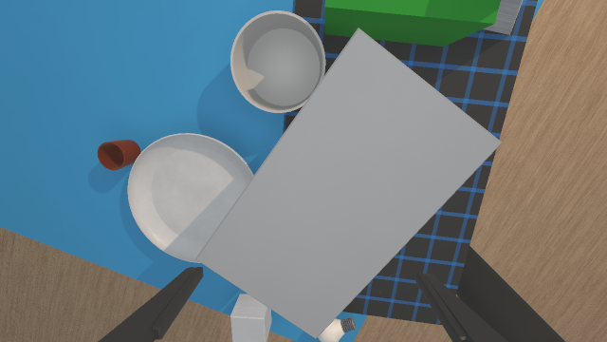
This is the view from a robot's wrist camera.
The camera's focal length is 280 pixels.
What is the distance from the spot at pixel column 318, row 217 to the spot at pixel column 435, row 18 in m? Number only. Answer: 0.189
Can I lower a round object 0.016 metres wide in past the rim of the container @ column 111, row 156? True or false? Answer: true
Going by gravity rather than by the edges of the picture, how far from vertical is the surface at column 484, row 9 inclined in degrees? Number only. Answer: 90
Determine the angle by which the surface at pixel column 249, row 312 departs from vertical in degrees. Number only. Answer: 1
